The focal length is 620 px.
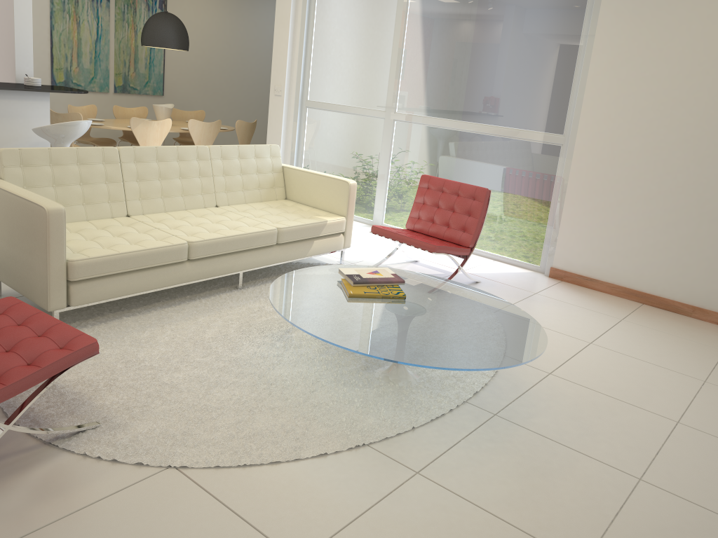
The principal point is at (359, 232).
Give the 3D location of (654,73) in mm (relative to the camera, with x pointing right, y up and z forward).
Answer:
(2339, 1261, 4913)

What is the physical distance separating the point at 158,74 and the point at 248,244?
612 cm

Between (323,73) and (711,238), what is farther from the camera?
(323,73)

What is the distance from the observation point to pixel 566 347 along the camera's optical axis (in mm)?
4073

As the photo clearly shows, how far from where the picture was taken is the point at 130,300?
4.05m

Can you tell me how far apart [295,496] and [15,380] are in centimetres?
113

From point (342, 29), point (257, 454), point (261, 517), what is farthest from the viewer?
point (342, 29)

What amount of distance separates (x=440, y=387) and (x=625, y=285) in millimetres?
2677

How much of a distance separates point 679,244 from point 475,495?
338cm

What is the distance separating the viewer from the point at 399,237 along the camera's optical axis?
4954 mm

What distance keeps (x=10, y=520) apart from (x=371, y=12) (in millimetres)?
5784

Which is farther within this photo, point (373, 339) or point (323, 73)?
point (323, 73)

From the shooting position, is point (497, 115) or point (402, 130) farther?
point (402, 130)

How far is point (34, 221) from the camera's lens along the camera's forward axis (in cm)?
334

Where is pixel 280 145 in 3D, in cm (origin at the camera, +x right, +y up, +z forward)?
(-95, 106, 752)

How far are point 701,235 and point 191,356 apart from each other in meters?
3.93

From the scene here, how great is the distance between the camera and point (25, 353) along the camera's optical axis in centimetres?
247

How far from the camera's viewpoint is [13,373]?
235 centimetres

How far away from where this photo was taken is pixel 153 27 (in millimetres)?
7709

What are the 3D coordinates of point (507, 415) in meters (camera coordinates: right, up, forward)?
(0.74, -0.92, 3.11)

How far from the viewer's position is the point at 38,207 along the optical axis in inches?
130

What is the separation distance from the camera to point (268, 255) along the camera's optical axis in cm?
457

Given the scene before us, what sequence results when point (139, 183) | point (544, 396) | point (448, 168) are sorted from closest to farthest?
point (544, 396) < point (139, 183) < point (448, 168)
